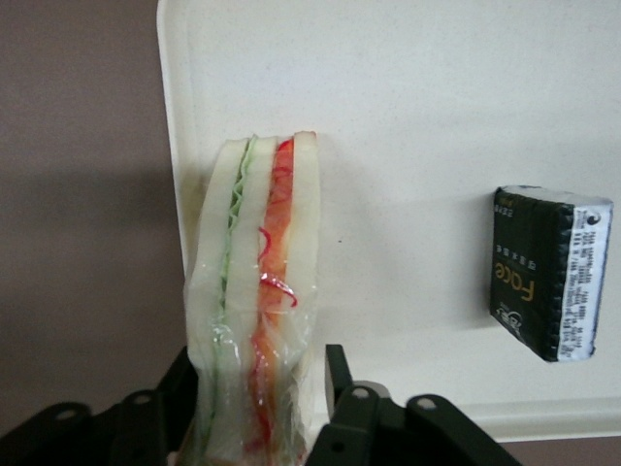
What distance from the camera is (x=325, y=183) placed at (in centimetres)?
19.8

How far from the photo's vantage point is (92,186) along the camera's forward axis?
0.641 feet

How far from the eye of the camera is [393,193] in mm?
201

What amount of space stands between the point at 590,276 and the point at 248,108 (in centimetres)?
17.3

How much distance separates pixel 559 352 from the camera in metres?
0.168

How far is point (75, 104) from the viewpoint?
0.608 ft

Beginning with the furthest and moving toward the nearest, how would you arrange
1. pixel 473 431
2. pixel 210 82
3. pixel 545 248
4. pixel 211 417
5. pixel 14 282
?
pixel 14 282, pixel 210 82, pixel 545 248, pixel 211 417, pixel 473 431

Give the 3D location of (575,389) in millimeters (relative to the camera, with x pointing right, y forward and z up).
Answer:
(166, 237, -96)

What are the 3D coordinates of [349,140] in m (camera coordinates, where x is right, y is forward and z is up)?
(0.019, 0.193, 0.050)

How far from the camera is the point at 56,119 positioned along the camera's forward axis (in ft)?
0.613

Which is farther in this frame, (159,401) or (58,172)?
(58,172)

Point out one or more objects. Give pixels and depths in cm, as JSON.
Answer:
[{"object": "sandwich", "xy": [263, 282], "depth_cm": 13.7}, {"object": "tray", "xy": [437, 116], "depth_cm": 19.2}, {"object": "small black packet", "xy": [548, 273], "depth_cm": 16.0}]

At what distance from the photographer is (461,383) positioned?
23.1 centimetres

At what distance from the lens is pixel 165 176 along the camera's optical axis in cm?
19.6

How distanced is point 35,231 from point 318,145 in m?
0.158

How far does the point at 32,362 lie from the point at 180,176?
5.69 inches

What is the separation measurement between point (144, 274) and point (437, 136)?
0.573 ft
